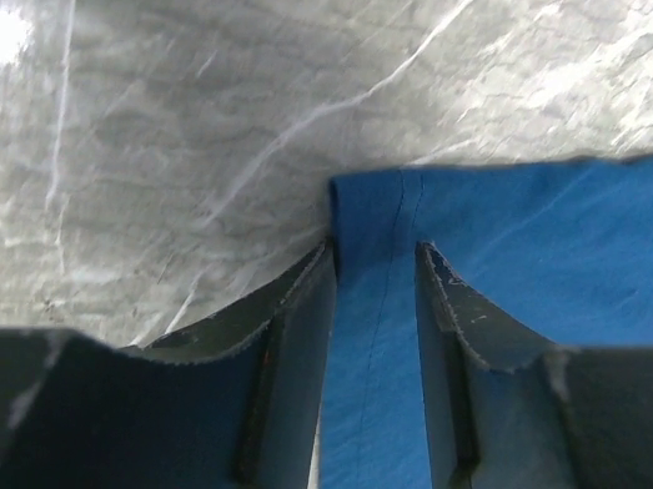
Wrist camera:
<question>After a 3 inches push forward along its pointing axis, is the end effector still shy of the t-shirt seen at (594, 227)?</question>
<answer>nope</answer>
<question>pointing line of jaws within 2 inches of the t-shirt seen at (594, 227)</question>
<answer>nope</answer>
